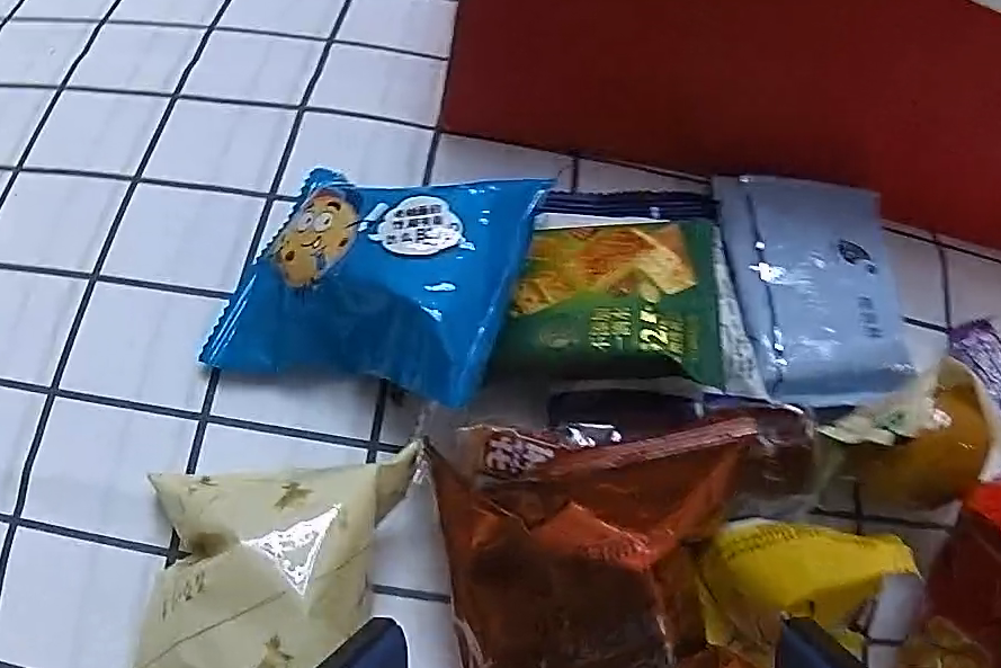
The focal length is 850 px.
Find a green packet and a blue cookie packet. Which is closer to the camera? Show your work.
Green packet: at (615, 303), depth ≈ 21.5 cm
Blue cookie packet: at (378, 286), depth ≈ 18.9 cm
Comparison: 18.9 < 21.5
Closer to the camera: blue cookie packet
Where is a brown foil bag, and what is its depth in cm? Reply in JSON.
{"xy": [592, 596], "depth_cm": 16.5}
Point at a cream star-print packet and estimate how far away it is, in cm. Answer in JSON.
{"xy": [255, 573], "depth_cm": 15.7}
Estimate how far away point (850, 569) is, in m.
0.191
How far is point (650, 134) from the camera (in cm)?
26.5
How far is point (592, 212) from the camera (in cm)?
24.8
